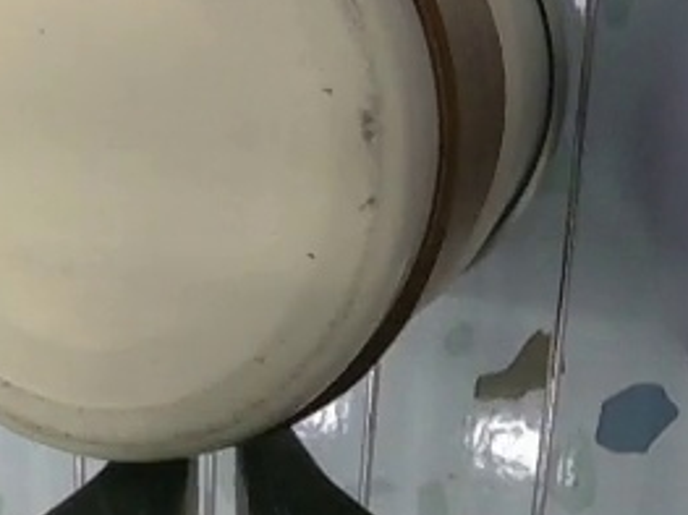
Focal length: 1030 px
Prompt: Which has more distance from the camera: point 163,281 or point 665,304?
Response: point 665,304

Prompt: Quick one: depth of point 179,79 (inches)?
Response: 3.5 in

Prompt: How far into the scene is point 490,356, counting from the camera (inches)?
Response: 8.1 in

